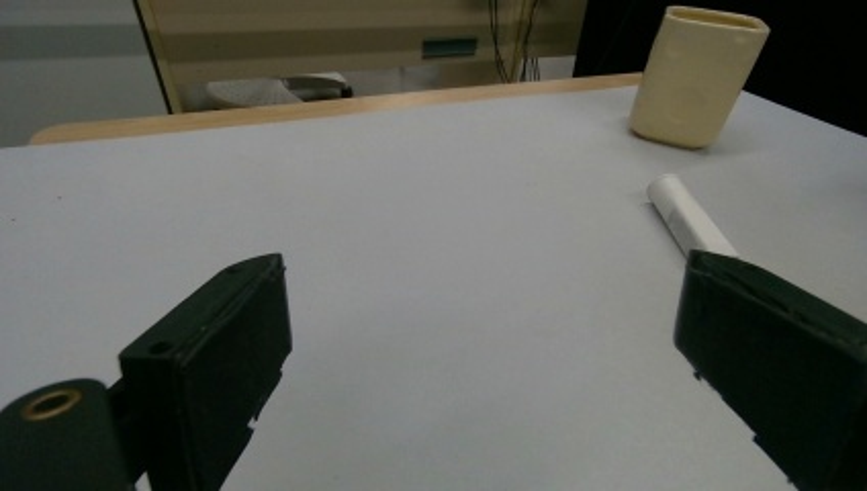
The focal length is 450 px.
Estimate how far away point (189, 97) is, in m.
1.533
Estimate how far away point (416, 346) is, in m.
0.222
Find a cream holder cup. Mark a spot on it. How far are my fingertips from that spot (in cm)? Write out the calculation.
Where the fingertips would meet: pixel (471, 275), depth ≈ 11.4 cm
Cream holder cup: pixel (708, 43), depth ≈ 37.0 cm
Forward = object depth − fingertip depth = 37.0 − 11.4 = 25.6 cm
Right of the fingertips ≈ 22.1 cm
Down from the fingertips ≈ -17.7 cm
Straight-line distance = √(forward² + right² + down²) = √(25.6² + 22.1² + (-17.7)²) = 38.2 cm
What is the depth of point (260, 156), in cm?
36.1
